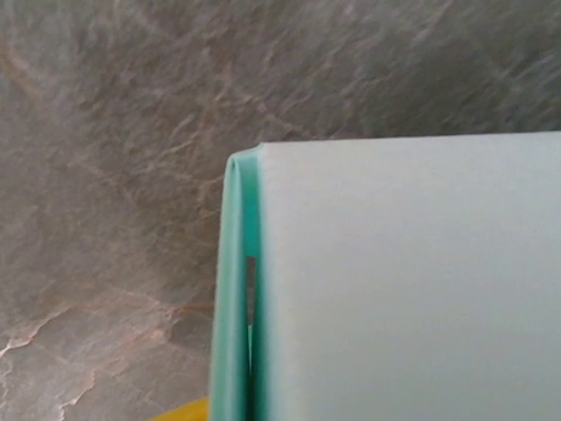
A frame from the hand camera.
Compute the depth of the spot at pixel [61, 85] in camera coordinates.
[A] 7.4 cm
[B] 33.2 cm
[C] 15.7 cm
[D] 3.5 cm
[A] 7.4 cm
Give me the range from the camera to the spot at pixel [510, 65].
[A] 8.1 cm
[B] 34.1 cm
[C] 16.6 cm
[A] 8.1 cm
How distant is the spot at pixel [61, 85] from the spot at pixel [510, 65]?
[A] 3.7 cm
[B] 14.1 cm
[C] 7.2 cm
[C] 7.2 cm
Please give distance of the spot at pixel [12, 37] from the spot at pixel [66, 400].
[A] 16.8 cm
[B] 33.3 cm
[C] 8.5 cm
[C] 8.5 cm
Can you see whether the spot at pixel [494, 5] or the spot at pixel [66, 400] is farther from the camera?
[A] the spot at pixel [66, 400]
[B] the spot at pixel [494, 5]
[A] the spot at pixel [66, 400]
